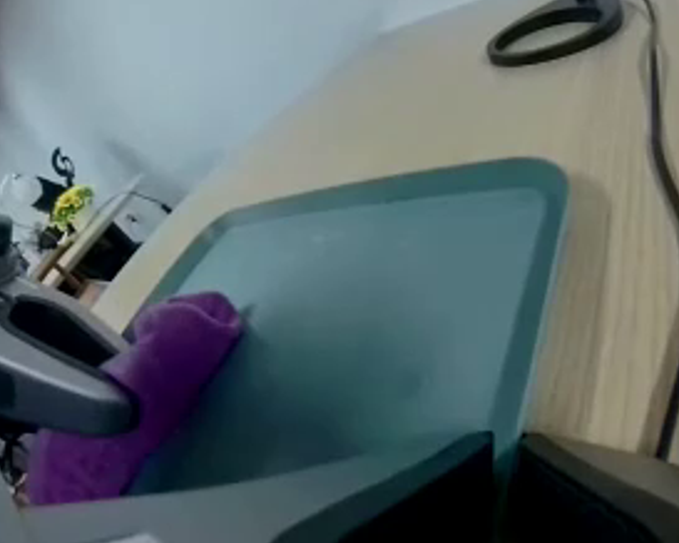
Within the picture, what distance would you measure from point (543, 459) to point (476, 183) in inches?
5.91

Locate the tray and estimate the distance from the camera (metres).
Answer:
(391,297), 0.179 metres

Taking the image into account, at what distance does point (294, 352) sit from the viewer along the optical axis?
0.643 feet

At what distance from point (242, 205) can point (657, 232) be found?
395mm

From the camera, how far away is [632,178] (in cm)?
13.4

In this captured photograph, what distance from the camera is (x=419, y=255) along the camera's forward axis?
0.187 meters

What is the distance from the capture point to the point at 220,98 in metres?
1.438

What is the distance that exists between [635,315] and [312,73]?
1183 mm

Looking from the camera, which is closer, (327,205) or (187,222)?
(327,205)

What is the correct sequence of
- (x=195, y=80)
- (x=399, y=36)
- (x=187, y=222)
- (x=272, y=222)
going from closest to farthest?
(x=272, y=222) → (x=187, y=222) → (x=399, y=36) → (x=195, y=80)

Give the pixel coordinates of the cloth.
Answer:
(143, 372)

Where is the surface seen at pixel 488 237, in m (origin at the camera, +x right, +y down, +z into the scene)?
(0.067, -0.016, 0.164)

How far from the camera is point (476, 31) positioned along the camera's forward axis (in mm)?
465

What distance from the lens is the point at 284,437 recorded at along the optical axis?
0.533ft

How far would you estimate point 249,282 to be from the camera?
0.914 feet

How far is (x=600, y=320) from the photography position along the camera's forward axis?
0.106m

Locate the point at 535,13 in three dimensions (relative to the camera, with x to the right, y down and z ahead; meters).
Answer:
(0.199, -0.307, 0.342)

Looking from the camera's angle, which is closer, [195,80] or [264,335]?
[264,335]

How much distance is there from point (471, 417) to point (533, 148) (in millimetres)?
163
